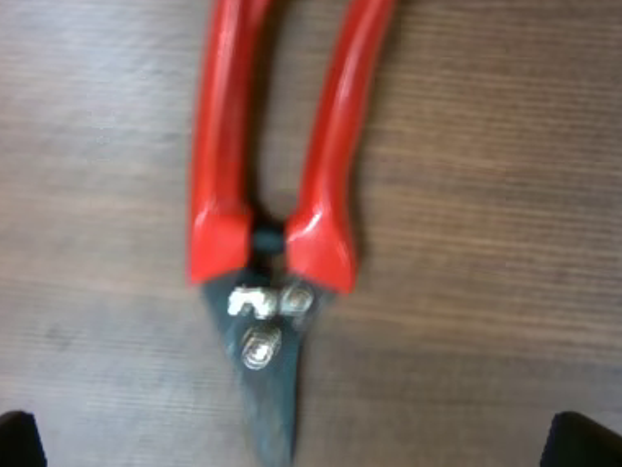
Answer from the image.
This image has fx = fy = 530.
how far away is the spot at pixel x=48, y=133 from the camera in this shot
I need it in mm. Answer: 165 mm.
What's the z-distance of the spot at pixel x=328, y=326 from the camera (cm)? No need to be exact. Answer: 18 cm.
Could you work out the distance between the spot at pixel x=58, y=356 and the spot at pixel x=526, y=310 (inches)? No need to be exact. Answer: 6 in.
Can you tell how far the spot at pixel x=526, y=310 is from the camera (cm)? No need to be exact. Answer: 17 cm.
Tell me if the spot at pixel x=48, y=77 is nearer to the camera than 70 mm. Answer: No.
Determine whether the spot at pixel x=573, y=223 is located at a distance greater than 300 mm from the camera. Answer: No.
